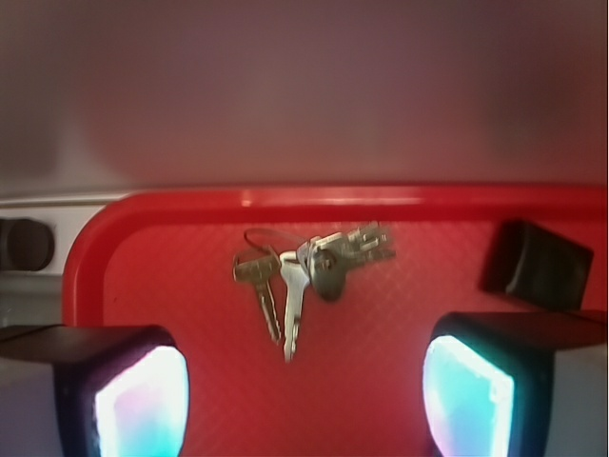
1. Tell me if pixel x=428, y=196 is beyond 7 cm from the camera. Reply YES or NO.
YES
2. Estimate the camera's range to pixel x=252, y=365.
18.1 cm.
3. Estimate the distance from the camera to pixel x=406, y=425.
Looks like 17.2 cm.
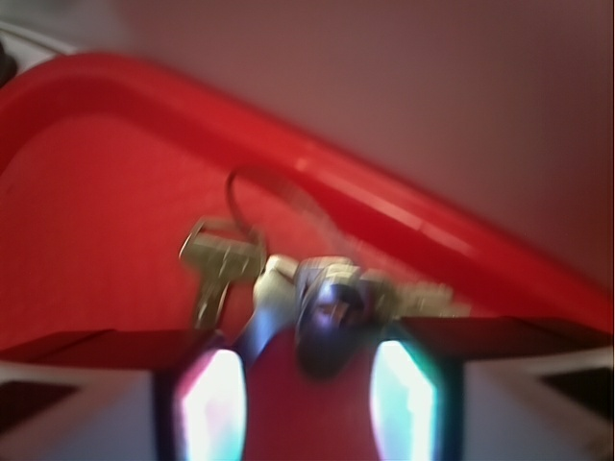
4. Tell me if pixel x=296, y=371 is beyond 4 cm from the camera. Reply YES or NO.
YES
5. Estimate the camera's range to pixel x=581, y=205.
10.7 cm.
6. Estimate the distance from the camera to pixel x=611, y=313.
Looks like 8.4 cm.
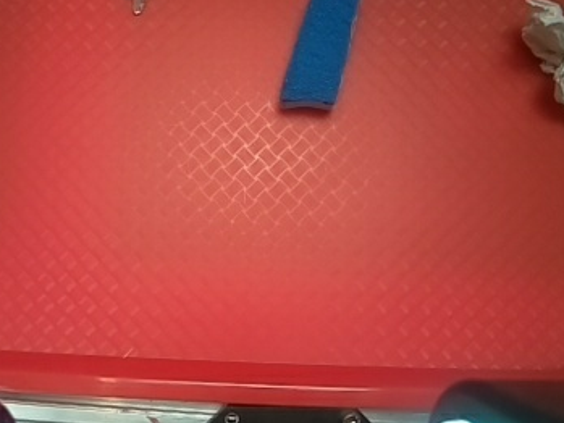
7. Tell me if pixel x=31, y=314 is beyond 50 cm from the camera. Reply YES or NO.
NO
8. Estimate the camera's range to pixel x=516, y=244.
29.5 cm.
9. Estimate the distance from the camera to pixel x=256, y=347.
Looks like 27.3 cm.
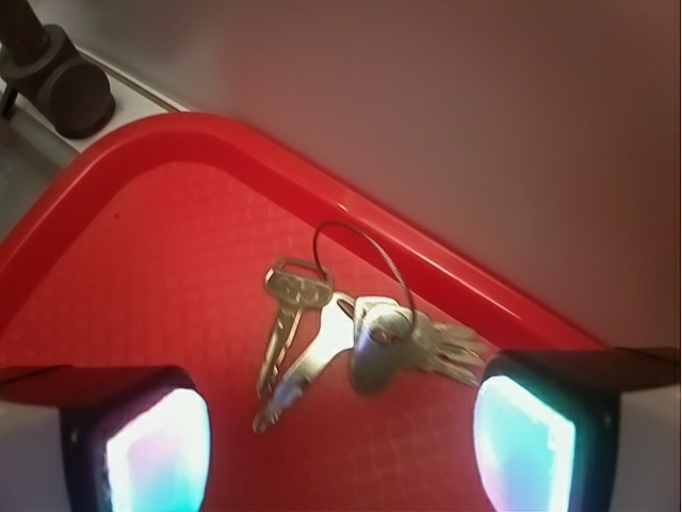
10. Tell me if pixel x=364, y=453 is beyond 20 cm from the camera. Reply YES or NO.
NO
11. Estimate the camera's range to pixel x=203, y=104.
18.5 cm.
12. Estimate the distance from the camera to pixel x=387, y=460.
Looks like 12.8 cm.
